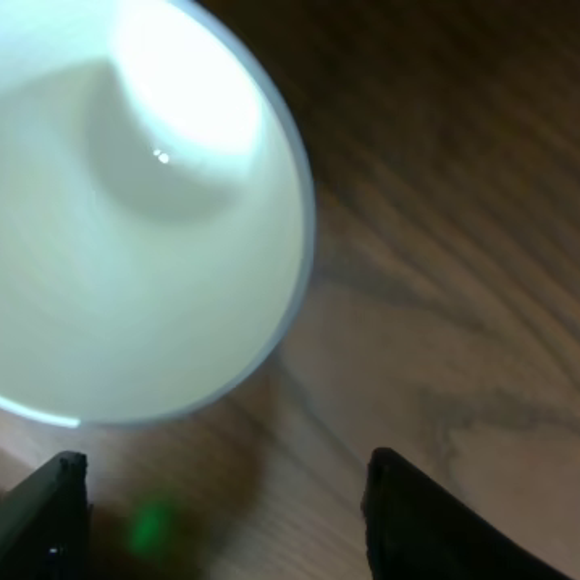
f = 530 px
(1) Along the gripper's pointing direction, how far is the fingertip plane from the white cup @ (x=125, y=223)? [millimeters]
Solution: Close to 72 millimeters.
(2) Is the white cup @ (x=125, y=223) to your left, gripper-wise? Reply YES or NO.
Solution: YES
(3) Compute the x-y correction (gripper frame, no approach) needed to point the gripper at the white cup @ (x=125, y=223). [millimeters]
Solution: The gripper should go 24 millimeters left and 24 millimeters up.
